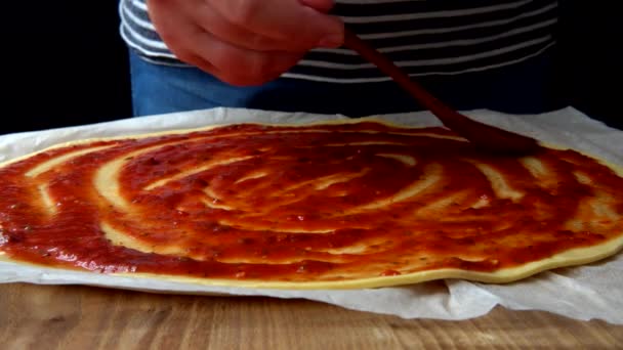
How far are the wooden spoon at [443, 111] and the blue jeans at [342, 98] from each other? 0.13 meters
